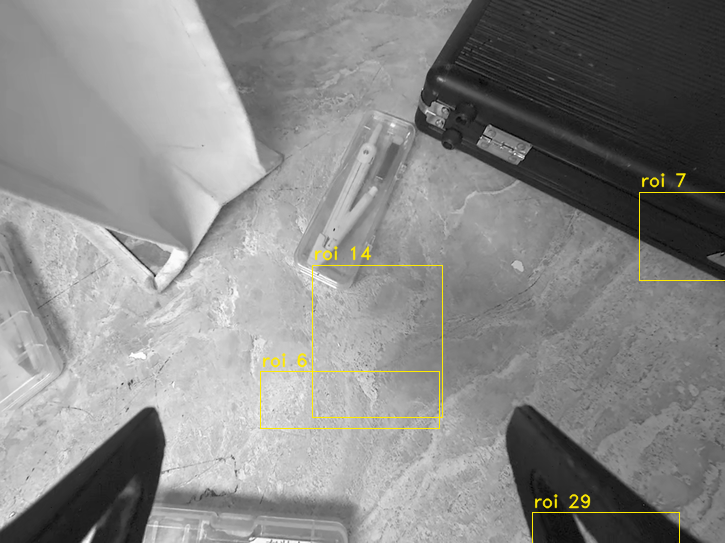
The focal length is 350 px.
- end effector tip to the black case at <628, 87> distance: 29 cm
